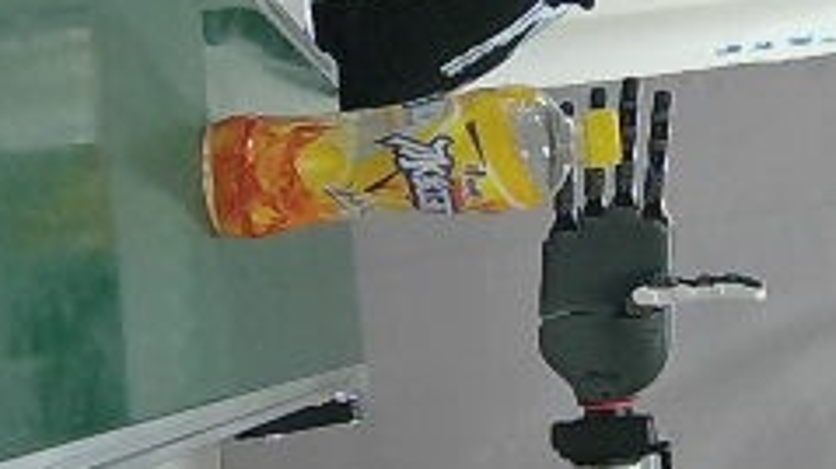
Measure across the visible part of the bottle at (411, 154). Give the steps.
True size ≈ 5.8 cm
Endpoints: (406, 107), (417, 211)
Apparent size = √((417 − 406)² + (211 − 107)²) = 105 px
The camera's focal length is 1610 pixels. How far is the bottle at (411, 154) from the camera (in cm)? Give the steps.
Depth = focal length × true size ÷ apparent size = 1610 × 5.8 ÷ 105 = 88.9 cm
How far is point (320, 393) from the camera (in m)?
1.169
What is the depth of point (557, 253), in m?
1.337
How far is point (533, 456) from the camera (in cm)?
169.0
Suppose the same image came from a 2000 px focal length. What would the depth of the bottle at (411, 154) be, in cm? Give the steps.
Depth = focal length × true size ÷ apparent size = 2000 × 5.8 ÷ 105 = 110.5 cm
